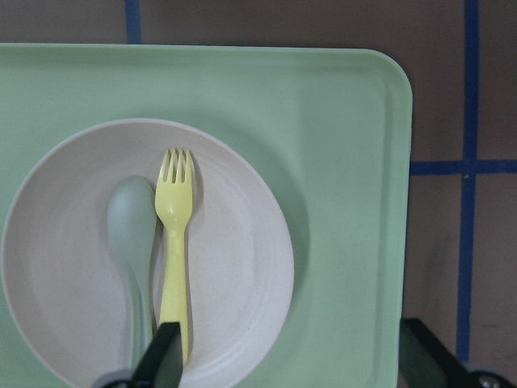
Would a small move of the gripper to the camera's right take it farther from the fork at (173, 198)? yes
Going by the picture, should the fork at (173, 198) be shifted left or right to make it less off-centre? right
